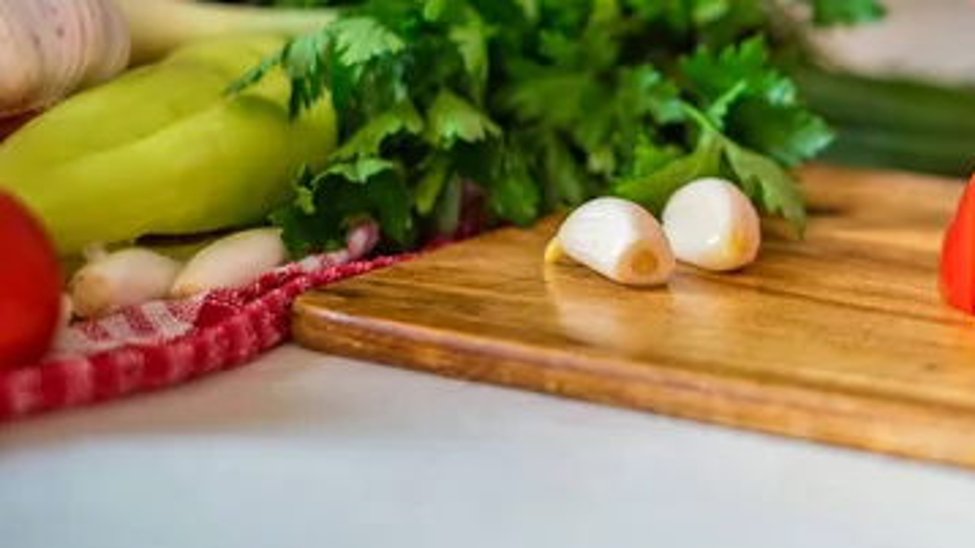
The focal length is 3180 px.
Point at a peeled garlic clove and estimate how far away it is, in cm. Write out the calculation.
Position in the image: (616, 244)
Edge pixels: (556, 230), (674, 260)
Span in pixels = sqrt((674 - 556)^2 + (260 - 230)^2) = 122 px
Actual span ≈ 3.5 cm
Depth = focal length * actual span / span in pixels = 3180 * 3.5 / 122 = 91.2 cm
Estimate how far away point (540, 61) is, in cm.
100.7
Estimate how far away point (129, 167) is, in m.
0.905
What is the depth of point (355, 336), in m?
0.868
